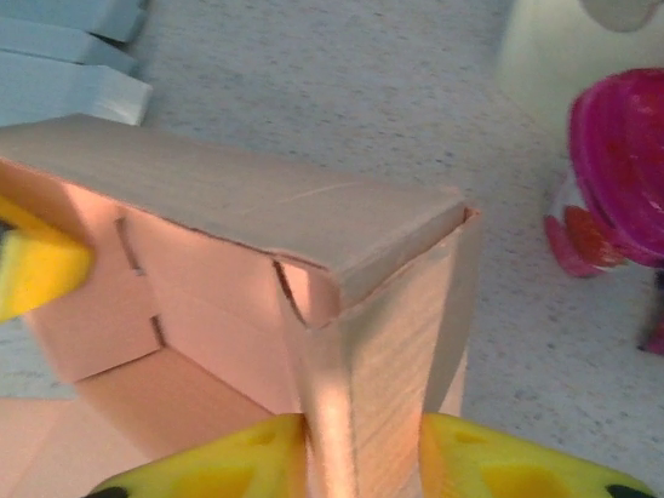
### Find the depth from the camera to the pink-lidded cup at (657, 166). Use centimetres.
approx. 20.4 cm

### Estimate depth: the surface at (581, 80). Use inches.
approx. 10.7 in

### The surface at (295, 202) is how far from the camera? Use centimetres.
approx. 8.5 cm

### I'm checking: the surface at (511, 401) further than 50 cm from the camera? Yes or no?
no

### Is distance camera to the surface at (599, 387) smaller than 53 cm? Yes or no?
yes

